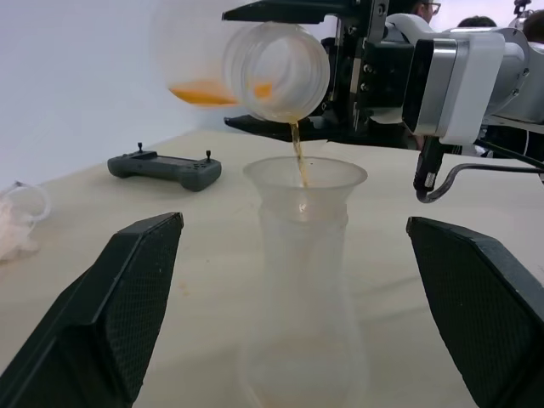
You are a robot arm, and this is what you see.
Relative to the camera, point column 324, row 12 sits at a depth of 177 mm.
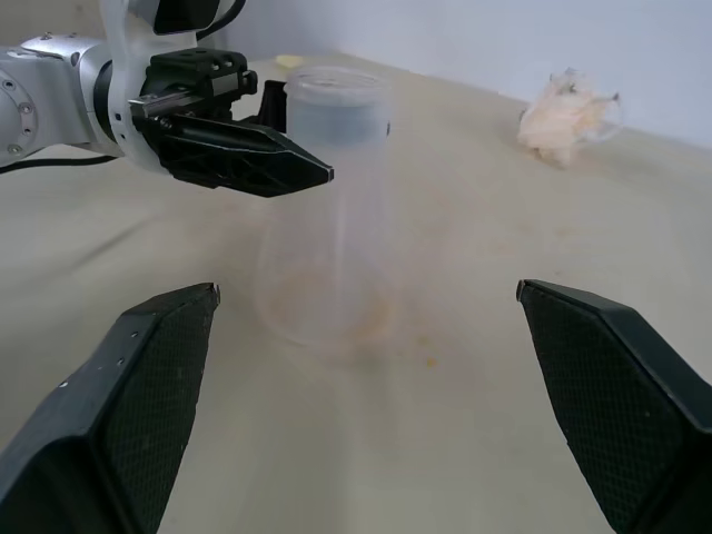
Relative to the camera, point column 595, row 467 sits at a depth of 72 mm.
